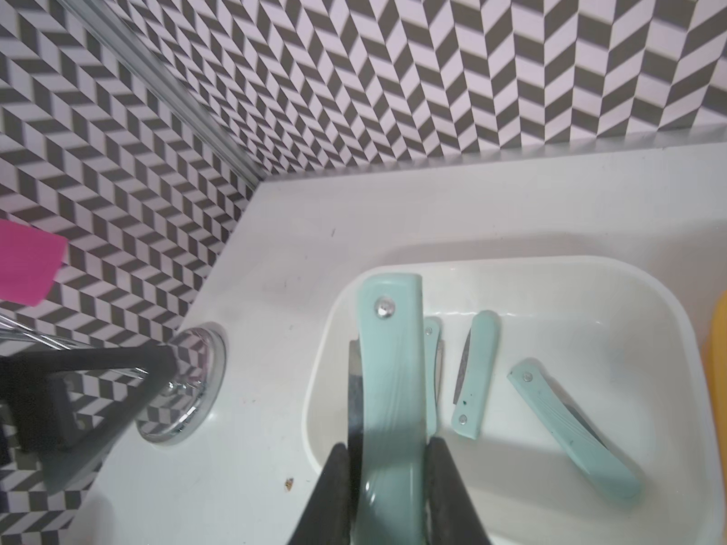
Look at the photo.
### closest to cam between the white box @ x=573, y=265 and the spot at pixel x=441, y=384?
the white box @ x=573, y=265

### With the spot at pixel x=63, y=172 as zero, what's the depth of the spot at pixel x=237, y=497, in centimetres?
about -11.4 cm

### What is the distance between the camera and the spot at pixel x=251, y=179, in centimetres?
about 61.7 cm

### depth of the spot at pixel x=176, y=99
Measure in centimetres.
about 49.2 cm

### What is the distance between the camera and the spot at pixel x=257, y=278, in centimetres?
about 44.8 cm

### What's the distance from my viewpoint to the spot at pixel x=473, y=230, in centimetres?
about 33.7 cm

